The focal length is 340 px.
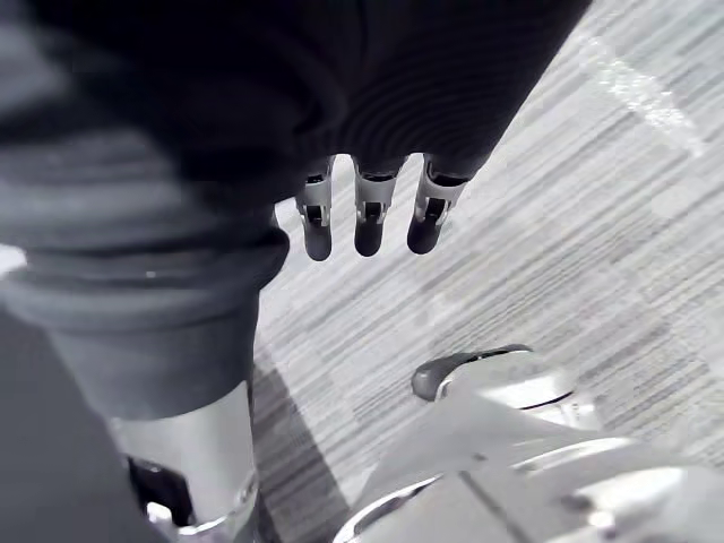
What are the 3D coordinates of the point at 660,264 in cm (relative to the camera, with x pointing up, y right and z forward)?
(3.1, 43.7, 48.0)

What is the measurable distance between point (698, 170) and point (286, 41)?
692 millimetres

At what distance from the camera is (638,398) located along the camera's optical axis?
18.17 inches

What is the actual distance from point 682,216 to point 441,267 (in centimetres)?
34.5

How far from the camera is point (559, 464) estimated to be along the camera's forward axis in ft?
0.412

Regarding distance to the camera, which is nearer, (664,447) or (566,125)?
(664,447)

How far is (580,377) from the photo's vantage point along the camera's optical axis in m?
0.487

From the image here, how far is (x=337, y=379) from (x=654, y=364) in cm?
46.7

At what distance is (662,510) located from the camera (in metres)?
0.104

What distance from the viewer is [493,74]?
6.1 cm

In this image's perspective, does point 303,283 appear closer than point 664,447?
No

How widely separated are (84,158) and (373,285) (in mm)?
575

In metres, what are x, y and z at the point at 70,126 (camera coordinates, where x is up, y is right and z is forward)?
(0.018, -0.032, 0.038)

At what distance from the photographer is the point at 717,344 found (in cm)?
44.3

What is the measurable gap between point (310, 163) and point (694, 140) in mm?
701

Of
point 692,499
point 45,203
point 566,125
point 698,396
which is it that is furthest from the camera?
point 566,125

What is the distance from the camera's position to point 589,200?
523 mm

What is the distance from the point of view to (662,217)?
19.28 inches

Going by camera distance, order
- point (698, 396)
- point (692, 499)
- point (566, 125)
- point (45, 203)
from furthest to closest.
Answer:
point (566, 125), point (698, 396), point (692, 499), point (45, 203)

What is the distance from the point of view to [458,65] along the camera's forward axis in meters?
0.058

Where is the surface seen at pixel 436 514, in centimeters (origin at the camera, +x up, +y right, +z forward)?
(-7.7, 2.8, 11.5)

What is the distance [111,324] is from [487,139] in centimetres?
8.7

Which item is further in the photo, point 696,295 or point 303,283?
point 303,283
